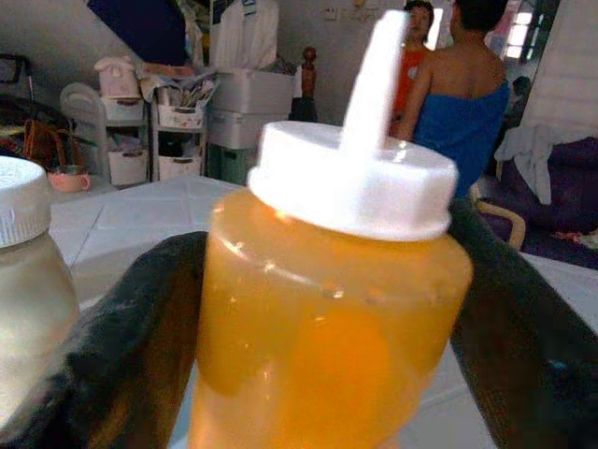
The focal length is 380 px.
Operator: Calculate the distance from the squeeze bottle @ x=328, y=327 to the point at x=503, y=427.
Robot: 3.9 cm
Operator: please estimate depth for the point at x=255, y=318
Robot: 6.3 cm
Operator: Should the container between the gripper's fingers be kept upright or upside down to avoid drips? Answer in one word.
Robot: Upright.
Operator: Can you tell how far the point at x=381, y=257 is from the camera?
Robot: 6.0 cm
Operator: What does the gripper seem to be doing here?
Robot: It seems to be grasping a bottle of yellow-orange contents on a white table.
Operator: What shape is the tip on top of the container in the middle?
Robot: A long, narrow cone.
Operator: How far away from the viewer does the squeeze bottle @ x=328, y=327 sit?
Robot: 5.9 cm
